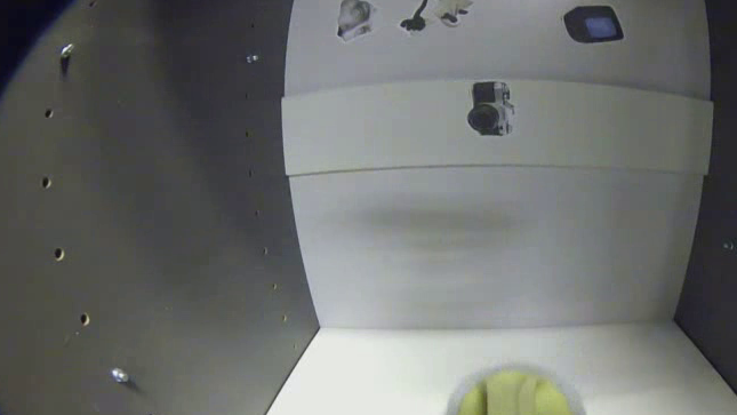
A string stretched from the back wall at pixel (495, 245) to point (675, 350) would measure 188 millimetres.
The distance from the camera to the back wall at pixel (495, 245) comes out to 279 millimetres.
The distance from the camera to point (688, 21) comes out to 187 millimetres.
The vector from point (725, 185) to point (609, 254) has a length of 118 millimetres.
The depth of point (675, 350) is 205 millimetres.
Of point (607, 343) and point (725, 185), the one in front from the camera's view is point (725, 185).
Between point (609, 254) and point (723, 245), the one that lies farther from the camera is point (609, 254).
